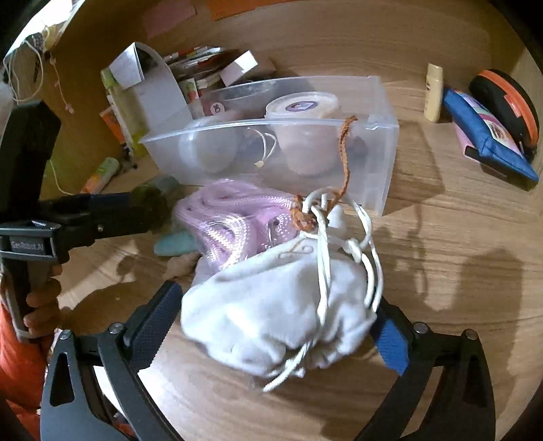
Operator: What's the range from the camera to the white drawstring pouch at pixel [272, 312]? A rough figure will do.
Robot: around 71 mm
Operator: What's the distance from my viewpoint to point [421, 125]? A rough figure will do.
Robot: around 234 mm
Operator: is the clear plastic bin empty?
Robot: No, there are things in it.
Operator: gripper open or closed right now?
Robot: It's open, with the two black fingers spread apart.
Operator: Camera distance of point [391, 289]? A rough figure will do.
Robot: around 113 mm
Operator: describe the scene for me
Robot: A white bundle tied with cord sits on a wooden tabletop, with some shiny purple material behind it and a clear plastic bin further back. Assorted clutter is piled at the back left, and a blue packet and a black and orange item are at the back right. Black gripper parts show along the bottom edge, and a hand and a black device are at the left.
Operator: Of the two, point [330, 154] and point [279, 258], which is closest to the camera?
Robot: point [279, 258]
